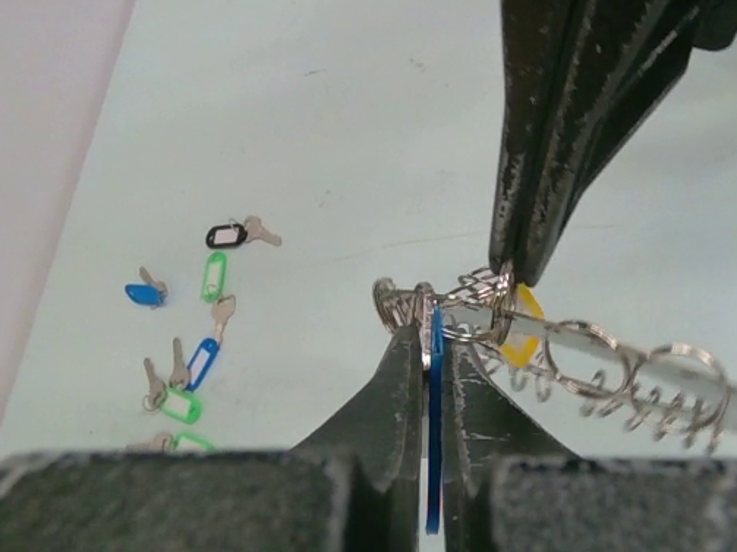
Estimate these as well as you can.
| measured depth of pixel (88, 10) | 78 cm |
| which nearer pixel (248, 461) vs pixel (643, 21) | Pixel (248, 461) |
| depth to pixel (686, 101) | 42 cm |
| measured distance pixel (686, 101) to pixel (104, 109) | 65 cm |
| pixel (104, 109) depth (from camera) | 78 cm |
